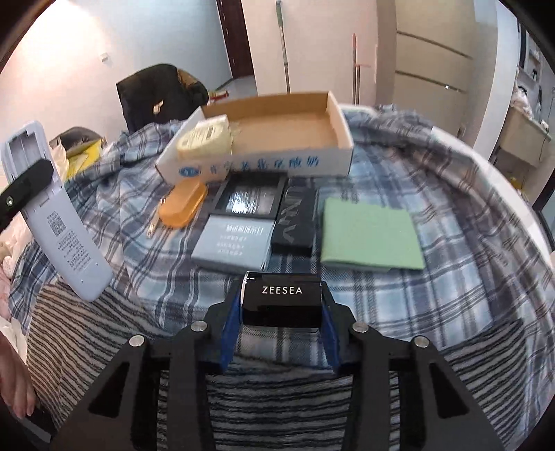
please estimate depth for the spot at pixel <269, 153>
Roughly 0.21 meters from the viewpoint.
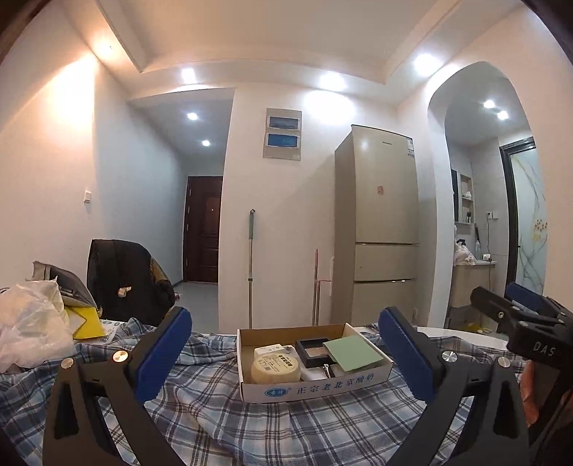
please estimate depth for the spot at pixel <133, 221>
Roughly 2.30 meters from the viewpoint.
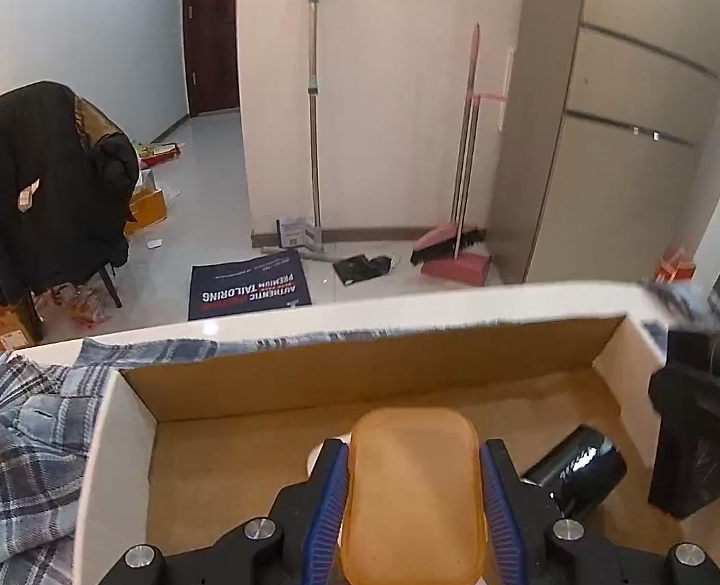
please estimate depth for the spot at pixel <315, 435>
Roughly 0.17 meters from the viewpoint.
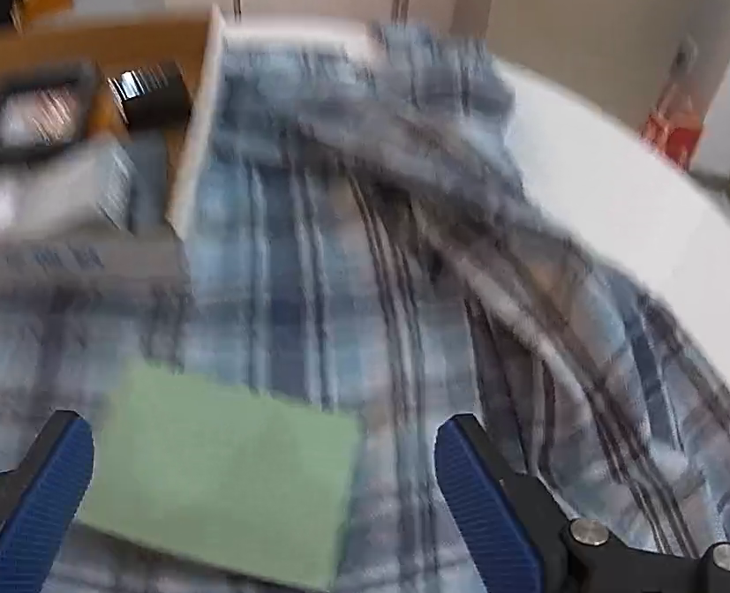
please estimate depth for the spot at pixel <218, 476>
Roughly 0.18 meters from the viewpoint.
